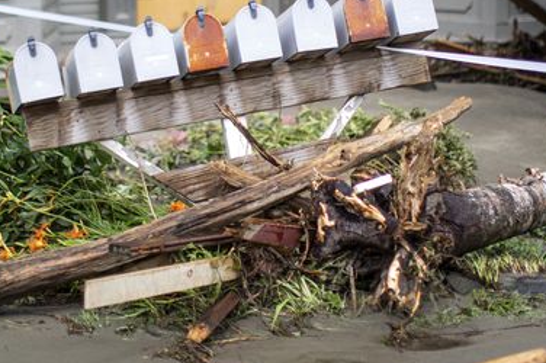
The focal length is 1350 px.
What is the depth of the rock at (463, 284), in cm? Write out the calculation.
Opposite edges: (446, 273), (481, 289)
True size ≈ 19.1 cm
Size in the image = √((481 - 446)² + (289 - 273)²) = 38 px
Distance = focal length · true size / size in the image = 1350 · 19.1 / 38 = 678.6 cm
